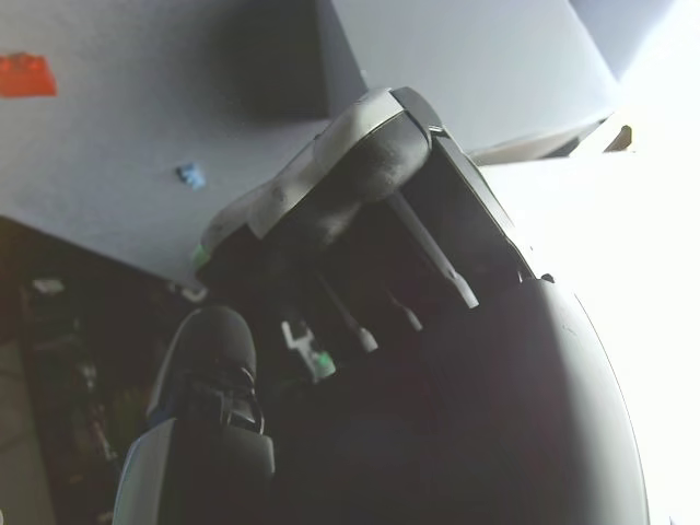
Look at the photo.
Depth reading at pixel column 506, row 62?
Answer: 21.5 centimetres
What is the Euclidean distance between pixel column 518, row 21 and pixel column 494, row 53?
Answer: 3.3 centimetres
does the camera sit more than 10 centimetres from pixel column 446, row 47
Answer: yes
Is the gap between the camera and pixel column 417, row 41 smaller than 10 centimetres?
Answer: no
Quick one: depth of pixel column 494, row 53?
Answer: 21.6 centimetres
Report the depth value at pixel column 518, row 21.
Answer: 22.4 centimetres
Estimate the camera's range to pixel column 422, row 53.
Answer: 21.4 centimetres
